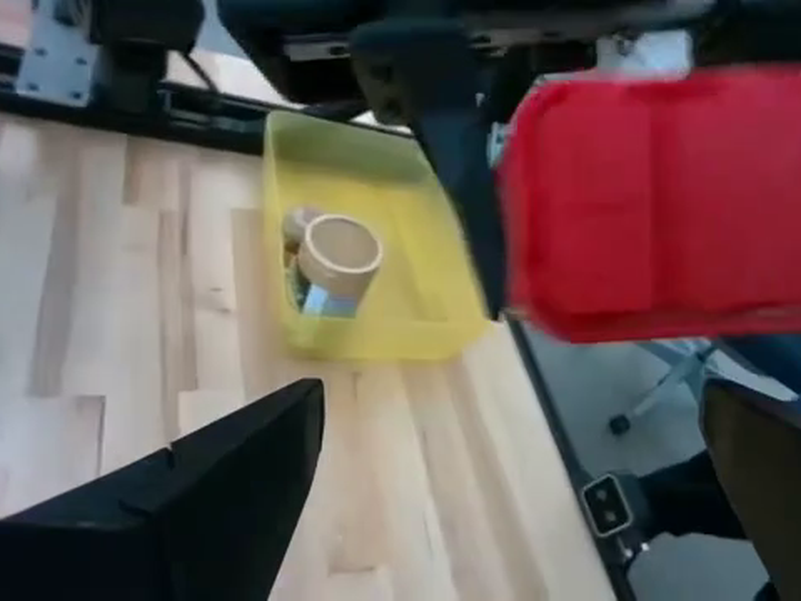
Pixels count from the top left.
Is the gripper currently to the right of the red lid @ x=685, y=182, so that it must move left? no
